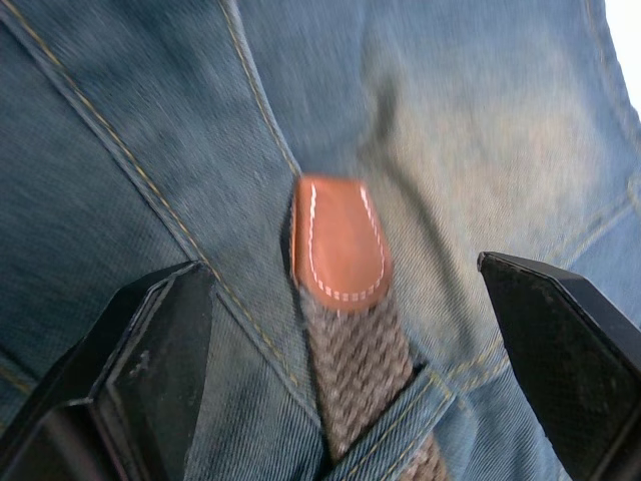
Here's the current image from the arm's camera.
[INFO] the braided belt size along longest axis: 7.1cm
